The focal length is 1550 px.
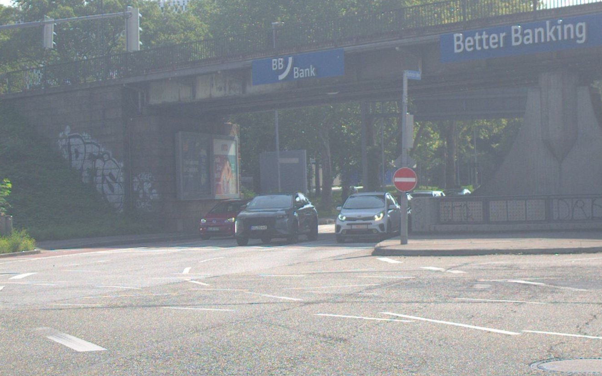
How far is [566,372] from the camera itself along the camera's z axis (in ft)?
36.2

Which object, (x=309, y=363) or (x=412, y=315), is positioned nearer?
(x=309, y=363)

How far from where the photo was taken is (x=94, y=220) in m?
62.6

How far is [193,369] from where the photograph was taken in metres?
11.5

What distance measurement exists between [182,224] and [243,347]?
4998cm

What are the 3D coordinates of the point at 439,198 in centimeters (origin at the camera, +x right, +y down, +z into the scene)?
(403, 30, 4539)

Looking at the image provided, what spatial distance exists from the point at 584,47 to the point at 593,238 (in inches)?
339

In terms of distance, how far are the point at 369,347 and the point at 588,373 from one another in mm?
2351

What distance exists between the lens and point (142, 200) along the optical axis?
209 ft

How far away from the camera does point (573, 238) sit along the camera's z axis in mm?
38704

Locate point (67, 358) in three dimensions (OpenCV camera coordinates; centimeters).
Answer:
(-187, 136, 1242)

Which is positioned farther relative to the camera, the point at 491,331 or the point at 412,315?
the point at 412,315

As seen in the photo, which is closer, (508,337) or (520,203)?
(508,337)

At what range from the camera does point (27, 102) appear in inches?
2767

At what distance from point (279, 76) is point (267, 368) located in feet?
147

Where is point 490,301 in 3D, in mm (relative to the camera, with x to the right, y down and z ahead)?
(2283, 1354, 18779)

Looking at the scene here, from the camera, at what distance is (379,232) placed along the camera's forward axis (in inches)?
1818

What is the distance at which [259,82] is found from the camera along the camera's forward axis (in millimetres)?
58844

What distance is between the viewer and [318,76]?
54.3m

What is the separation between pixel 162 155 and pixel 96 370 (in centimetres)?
5148

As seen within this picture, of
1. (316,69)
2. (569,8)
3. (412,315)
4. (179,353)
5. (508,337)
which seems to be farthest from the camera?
(316,69)

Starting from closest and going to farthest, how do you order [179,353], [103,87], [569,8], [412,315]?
[179,353], [412,315], [569,8], [103,87]

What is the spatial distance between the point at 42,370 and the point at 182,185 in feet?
168
